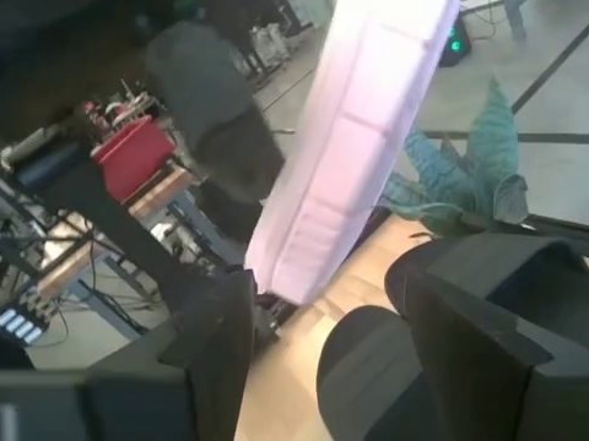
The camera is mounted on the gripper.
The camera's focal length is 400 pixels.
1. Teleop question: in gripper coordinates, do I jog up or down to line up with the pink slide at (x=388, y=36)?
up
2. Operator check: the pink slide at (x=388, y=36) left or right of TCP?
right
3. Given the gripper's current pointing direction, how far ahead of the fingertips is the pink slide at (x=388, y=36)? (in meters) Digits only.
0.023
